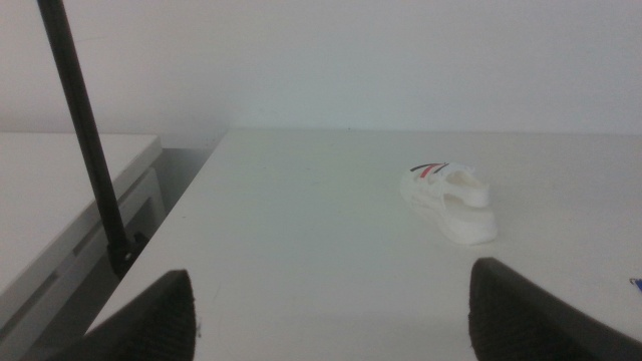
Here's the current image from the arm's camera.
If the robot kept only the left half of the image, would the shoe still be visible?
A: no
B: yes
A
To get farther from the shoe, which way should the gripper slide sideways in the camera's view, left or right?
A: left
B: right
A
